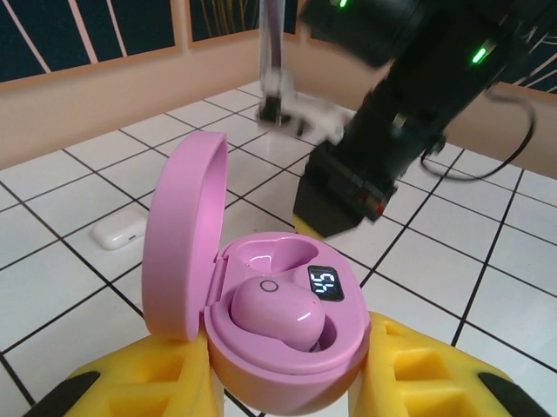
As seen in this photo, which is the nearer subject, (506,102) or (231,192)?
(231,192)

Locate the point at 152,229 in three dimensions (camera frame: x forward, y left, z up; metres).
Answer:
(0.063, 0.023, -0.004)

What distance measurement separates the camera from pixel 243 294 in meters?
0.08

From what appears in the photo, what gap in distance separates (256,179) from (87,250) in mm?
242

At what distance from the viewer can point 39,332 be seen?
30.5 cm

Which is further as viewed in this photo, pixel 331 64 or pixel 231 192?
pixel 331 64

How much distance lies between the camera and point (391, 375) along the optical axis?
6.1cm

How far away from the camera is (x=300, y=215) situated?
0.29 m

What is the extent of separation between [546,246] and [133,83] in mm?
686

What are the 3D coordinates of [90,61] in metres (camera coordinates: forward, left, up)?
(0.539, 0.294, 0.236)

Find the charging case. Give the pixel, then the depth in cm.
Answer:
[261, 369], 6.6 cm

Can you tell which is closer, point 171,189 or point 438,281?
point 171,189

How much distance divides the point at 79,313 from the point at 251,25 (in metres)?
0.71

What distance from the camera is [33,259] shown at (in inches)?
14.56

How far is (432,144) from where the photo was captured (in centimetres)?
23.8

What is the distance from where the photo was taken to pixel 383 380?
6.0 centimetres

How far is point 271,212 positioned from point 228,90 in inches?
18.52

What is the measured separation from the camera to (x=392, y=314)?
1.124 feet
